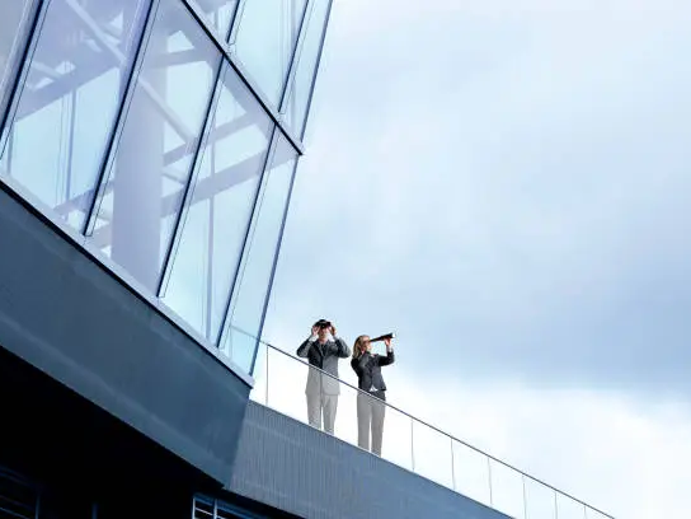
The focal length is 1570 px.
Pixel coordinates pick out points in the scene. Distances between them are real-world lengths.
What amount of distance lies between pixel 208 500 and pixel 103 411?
371 centimetres

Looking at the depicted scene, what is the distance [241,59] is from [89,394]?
4.38 m

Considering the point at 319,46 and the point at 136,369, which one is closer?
the point at 136,369

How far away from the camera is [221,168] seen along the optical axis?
16.0m

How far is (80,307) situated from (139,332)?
1125 mm

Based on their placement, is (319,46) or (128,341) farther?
(319,46)

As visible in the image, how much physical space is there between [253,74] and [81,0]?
374cm

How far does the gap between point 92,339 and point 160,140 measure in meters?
2.21

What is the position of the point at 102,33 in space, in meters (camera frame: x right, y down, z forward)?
(-2.07, -1.92, 13.38)

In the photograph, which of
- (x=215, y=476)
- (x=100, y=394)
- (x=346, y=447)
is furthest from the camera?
(x=346, y=447)

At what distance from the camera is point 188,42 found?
14.9 meters

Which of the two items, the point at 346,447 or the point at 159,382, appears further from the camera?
the point at 346,447

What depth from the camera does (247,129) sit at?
16.6 meters

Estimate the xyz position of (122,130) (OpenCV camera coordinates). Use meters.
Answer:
(-1.96, -1.13, 13.83)

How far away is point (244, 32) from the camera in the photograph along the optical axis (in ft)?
53.2

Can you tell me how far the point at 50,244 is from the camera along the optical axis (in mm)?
12562

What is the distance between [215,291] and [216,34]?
2.59 metres

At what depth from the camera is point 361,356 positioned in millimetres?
22078

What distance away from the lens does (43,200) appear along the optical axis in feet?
41.0

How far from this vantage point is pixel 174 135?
14857 millimetres

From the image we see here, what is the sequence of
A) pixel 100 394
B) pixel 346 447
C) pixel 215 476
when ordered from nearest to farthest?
1. pixel 100 394
2. pixel 215 476
3. pixel 346 447

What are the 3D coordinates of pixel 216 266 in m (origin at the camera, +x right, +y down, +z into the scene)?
(-1.32, 0.07, 16.07)

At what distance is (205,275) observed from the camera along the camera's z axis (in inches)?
620
